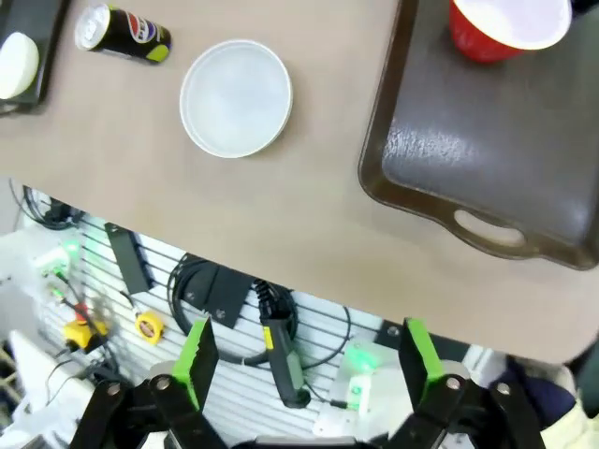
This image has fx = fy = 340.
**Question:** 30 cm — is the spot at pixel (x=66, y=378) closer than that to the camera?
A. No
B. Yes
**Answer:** A.

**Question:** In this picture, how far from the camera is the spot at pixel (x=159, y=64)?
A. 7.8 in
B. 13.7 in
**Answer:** B.

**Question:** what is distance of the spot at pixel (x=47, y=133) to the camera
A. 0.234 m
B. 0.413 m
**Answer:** B.

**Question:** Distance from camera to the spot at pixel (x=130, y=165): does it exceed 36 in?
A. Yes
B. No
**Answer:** B.

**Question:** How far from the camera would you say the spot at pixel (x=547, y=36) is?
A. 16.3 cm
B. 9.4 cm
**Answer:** A.

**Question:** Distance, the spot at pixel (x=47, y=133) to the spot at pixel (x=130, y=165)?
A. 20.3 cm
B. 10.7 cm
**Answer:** A.

